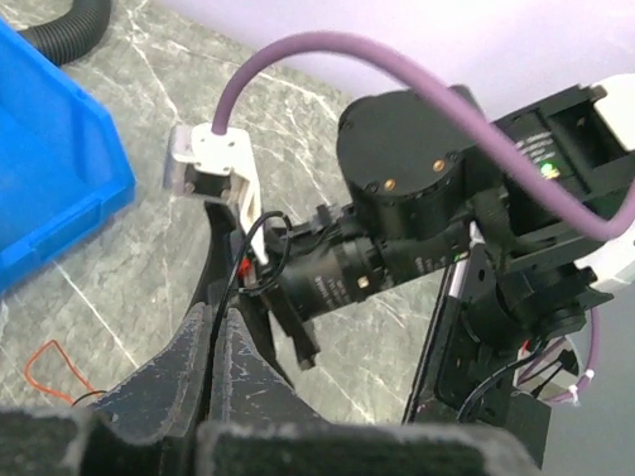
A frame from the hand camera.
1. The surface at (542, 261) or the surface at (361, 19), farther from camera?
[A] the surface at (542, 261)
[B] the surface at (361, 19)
[B] the surface at (361, 19)
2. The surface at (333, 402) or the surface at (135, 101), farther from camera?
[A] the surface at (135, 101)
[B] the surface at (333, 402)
[A] the surface at (135, 101)
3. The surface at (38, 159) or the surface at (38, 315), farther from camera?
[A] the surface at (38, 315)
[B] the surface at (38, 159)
[B] the surface at (38, 159)
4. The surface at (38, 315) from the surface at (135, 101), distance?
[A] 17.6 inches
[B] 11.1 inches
[B] 11.1 inches
